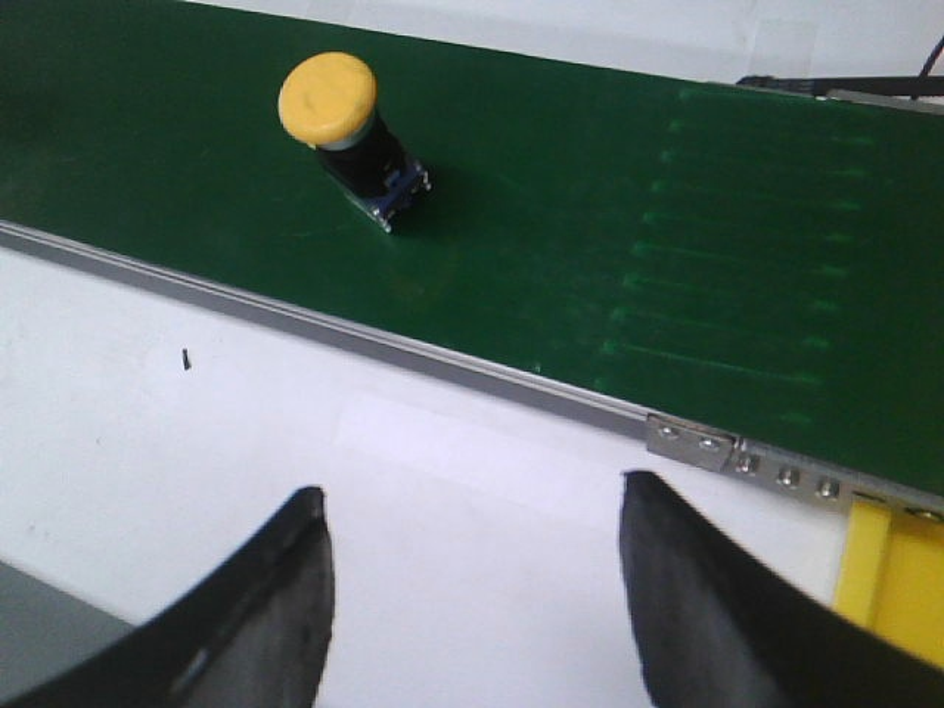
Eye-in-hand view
how much left or right till im lined up with the green conveyor belt at pixel x=710, y=254 right: 94 millimetres
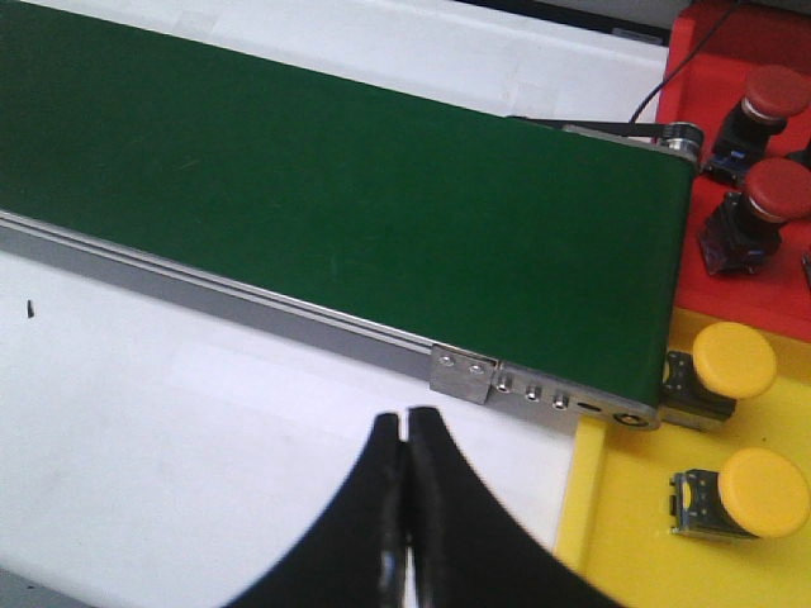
how much left or right till im lined up with the yellow-capped button at pixel x=764, y=490 right: 152 millimetres
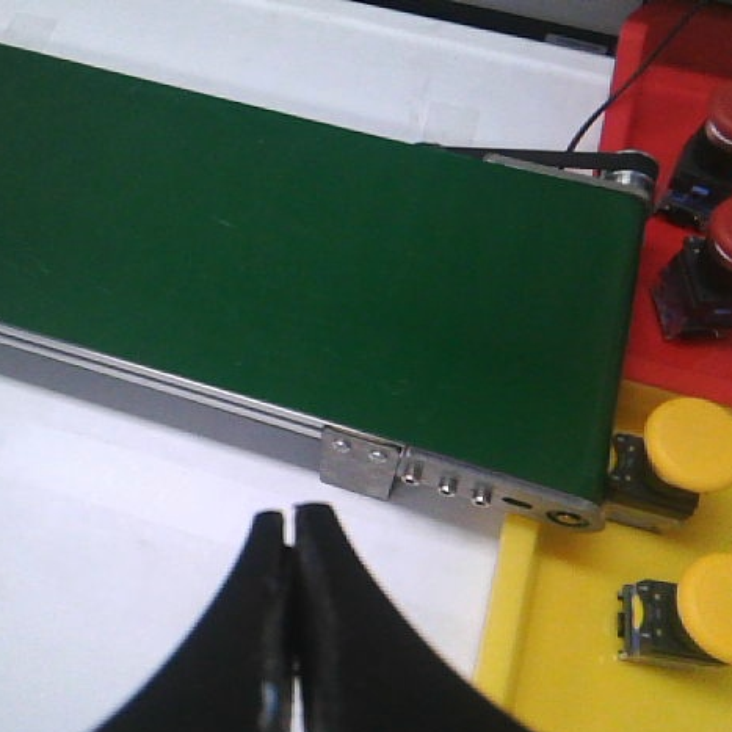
how much left or right till im lined up with the yellow tray at pixel x=550, y=666 right: 109 millimetres
